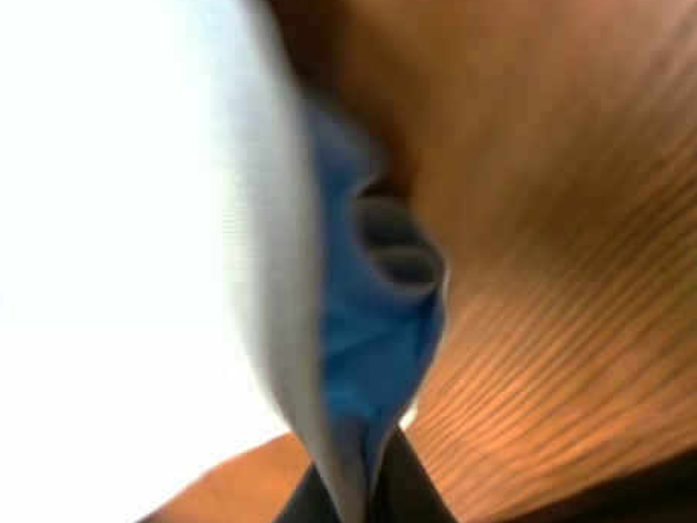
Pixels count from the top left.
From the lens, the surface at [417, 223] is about 113 millimeters away.
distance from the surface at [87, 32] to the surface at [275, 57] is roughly 36 millimeters
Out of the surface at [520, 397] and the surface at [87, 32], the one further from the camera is the surface at [520, 397].
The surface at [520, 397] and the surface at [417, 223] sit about 83 millimeters from each other.
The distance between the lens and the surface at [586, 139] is 87 millimeters.
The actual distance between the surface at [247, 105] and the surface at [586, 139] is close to 64 millimeters.
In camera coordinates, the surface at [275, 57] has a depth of 89 millimeters.
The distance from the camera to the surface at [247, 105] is 98 millimeters.
